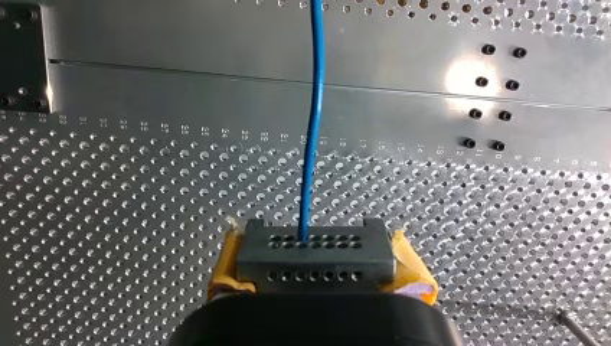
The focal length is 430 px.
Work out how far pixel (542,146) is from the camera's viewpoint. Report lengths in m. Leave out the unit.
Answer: 0.443
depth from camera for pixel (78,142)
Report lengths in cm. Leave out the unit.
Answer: 43.9
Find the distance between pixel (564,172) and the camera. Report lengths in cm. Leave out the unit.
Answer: 45.2
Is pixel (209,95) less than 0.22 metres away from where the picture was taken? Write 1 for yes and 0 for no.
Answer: 0
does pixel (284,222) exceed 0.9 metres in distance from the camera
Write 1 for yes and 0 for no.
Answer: 0
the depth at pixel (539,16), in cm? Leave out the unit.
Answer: 40.5
